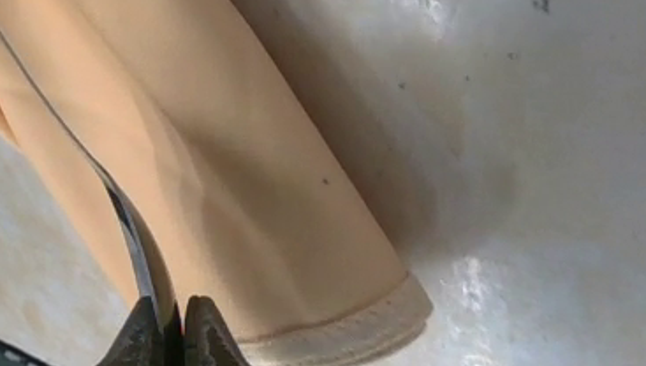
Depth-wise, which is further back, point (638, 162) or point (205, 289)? point (205, 289)
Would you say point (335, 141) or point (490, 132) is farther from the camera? point (335, 141)
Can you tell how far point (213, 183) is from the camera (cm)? 13.8
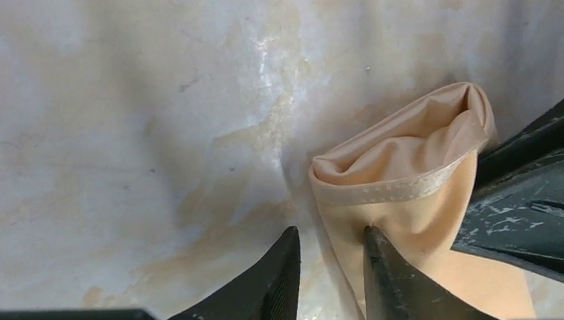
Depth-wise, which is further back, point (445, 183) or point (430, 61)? point (430, 61)
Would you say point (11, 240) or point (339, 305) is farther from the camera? point (339, 305)
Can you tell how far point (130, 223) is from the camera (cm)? 12.9
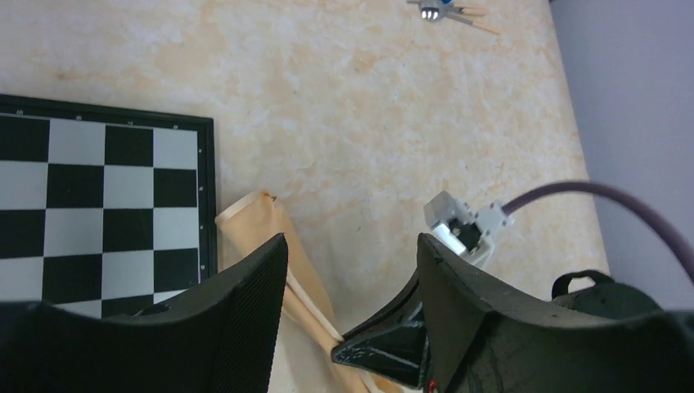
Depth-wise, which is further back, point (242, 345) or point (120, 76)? point (120, 76)
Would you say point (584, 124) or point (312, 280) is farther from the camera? point (584, 124)
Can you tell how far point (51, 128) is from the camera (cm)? 27.1
